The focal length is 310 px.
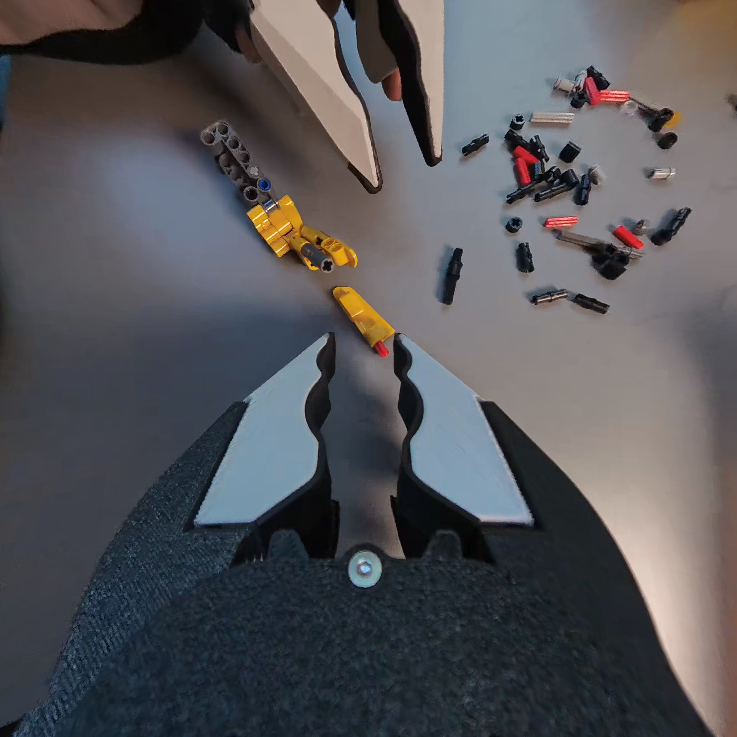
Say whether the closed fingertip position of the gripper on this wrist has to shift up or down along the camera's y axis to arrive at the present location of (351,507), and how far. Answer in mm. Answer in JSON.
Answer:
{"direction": "down", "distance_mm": 82}

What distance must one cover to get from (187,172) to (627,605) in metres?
0.254

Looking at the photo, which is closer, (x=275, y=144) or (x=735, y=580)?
(x=735, y=580)

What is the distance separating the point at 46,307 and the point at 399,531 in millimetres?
225

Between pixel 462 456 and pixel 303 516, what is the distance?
0.041m

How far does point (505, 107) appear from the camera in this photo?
0.184 meters

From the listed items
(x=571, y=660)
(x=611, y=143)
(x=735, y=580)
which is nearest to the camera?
(x=571, y=660)

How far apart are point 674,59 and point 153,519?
0.335 metres

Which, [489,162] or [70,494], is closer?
[70,494]

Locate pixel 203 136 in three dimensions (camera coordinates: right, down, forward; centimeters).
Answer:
(-8.0, -11.2, 14.9)

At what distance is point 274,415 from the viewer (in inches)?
3.49

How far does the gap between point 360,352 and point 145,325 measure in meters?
0.119

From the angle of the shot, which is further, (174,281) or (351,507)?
(174,281)

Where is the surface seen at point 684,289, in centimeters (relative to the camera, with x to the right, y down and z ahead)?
(16.5, -4.2, 16.2)

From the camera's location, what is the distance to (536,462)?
0.247ft

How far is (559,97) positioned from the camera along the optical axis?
0.603 feet

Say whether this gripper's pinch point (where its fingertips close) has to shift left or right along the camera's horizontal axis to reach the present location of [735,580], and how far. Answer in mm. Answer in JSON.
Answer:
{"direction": "right", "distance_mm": 165}

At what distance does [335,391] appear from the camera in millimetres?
160

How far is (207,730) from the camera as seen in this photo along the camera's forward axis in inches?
1.45

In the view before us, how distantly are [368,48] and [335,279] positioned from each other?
0.106 metres

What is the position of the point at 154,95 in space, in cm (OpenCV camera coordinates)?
(-13.5, -17.2, 19.4)

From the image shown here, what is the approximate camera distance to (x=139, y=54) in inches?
7.66

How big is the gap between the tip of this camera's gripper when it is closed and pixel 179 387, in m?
0.103

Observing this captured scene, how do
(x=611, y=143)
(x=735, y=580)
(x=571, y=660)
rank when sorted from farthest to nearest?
(x=611, y=143) → (x=735, y=580) → (x=571, y=660)

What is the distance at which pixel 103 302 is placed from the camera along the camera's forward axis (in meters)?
0.172

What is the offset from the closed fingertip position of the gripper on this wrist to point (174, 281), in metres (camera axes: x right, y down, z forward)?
(-0.109, -0.034, 0.020)

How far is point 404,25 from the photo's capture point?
0.111 meters
